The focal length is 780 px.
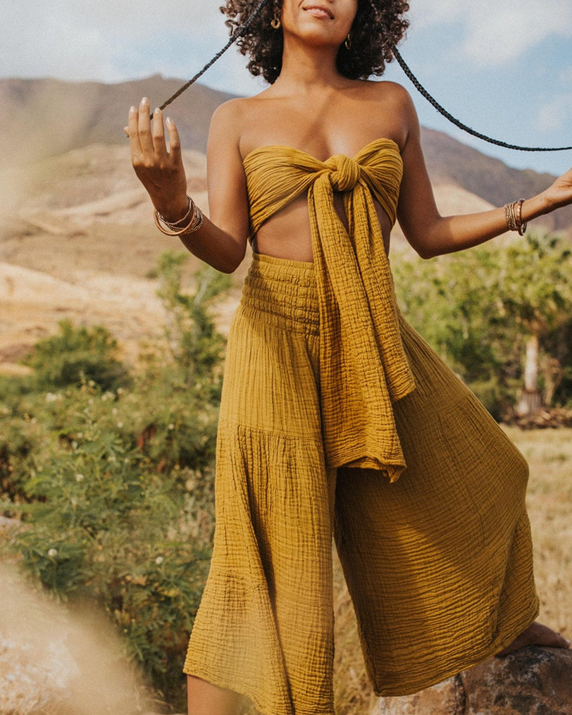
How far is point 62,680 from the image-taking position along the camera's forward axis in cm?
267

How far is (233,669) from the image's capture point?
5.92 ft

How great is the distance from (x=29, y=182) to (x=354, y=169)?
3.51 meters

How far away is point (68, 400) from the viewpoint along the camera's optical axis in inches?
233

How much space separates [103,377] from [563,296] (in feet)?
32.0

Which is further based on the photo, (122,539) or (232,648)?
(122,539)

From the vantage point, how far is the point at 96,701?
2.75 meters

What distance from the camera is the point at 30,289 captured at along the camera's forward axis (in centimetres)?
2130

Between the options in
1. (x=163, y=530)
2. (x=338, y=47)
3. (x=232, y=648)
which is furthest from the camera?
(x=163, y=530)

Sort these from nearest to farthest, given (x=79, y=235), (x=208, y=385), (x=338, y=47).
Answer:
(x=338, y=47), (x=208, y=385), (x=79, y=235)

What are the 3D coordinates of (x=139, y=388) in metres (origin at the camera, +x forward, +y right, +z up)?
(6.74, -1.24, -0.26)

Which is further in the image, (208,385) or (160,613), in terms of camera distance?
(208,385)

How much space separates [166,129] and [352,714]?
2510mm

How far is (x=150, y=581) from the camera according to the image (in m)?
3.16

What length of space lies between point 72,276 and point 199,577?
74.4 ft

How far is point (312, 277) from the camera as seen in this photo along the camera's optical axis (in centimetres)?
183

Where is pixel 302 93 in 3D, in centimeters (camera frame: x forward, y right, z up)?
(197, 4, 68)

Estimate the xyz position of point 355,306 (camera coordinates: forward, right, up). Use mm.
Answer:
(1746, 156, 116)

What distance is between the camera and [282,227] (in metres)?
1.84

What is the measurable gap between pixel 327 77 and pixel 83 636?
2.14m

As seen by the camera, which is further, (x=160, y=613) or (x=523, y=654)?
(x=160, y=613)

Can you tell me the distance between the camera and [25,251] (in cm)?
2640

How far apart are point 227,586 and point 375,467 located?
0.43 m
